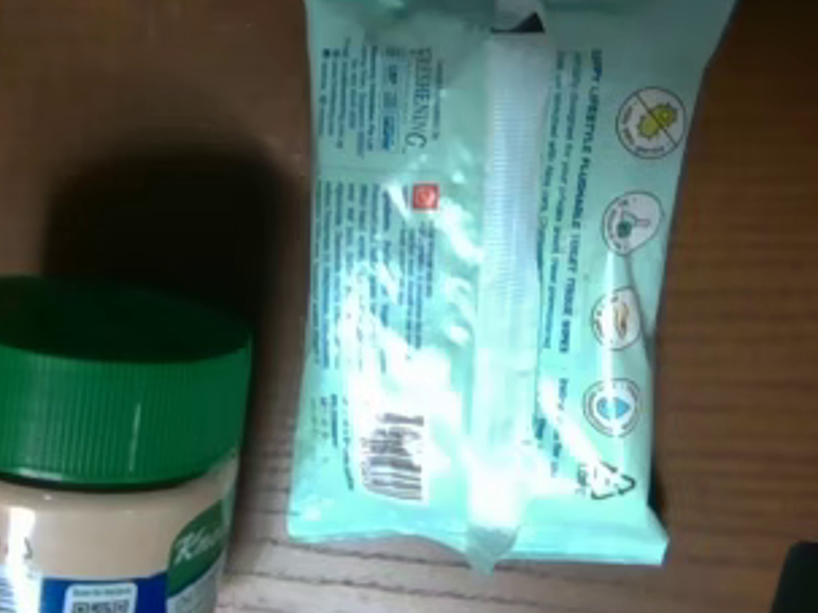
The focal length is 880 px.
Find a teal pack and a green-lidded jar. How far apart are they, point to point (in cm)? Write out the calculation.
Teal pack: pixel (503, 85), depth ≈ 16.4 cm
Green-lidded jar: pixel (85, 374), depth ≈ 14.9 cm
Offset in the image plane ≈ 9.1 cm
Depth offset = 16.4 - 14.9 = 1.5 cm
Total distance = √(offset in the image plane² + depth offset²) = √(9.1² + 1.5²) = 9.2 cm
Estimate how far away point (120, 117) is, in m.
0.204
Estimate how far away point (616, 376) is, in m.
0.174
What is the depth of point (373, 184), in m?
0.174
